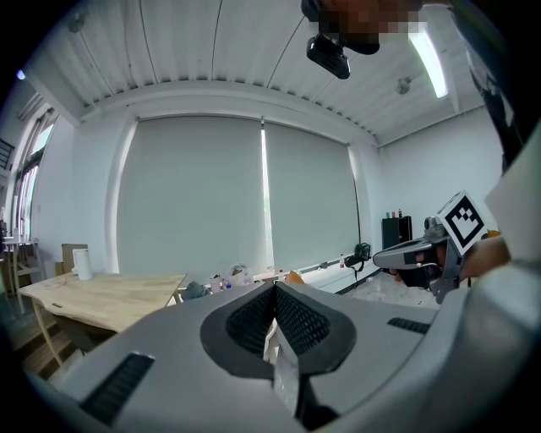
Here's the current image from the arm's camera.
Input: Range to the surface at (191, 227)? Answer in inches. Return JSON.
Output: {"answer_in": 47.5}
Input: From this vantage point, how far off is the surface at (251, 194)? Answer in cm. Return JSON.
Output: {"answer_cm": 146.2}
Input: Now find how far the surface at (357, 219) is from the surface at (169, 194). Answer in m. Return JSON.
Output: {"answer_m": 2.797}
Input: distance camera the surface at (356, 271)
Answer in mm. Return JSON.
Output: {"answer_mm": 1644}
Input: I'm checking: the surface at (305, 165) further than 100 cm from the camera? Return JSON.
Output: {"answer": true}
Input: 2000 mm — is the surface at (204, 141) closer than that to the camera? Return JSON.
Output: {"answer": true}
